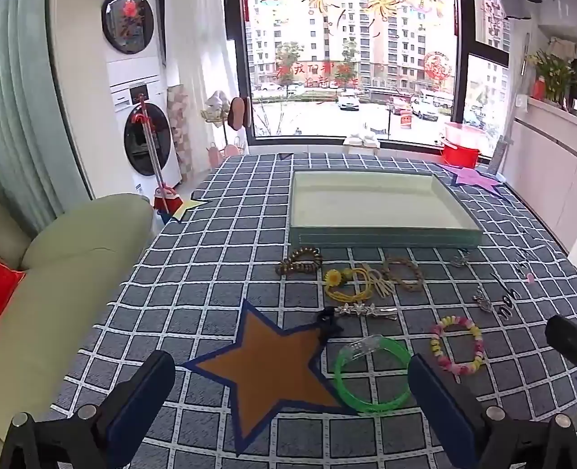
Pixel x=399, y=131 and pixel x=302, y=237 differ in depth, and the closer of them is pixel x=302, y=237.
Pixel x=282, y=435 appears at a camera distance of 17.6 cm.
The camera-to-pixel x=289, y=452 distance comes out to 16.3 cm.
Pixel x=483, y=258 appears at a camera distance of 33.7 cm.
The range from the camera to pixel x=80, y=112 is 75.7 cm.
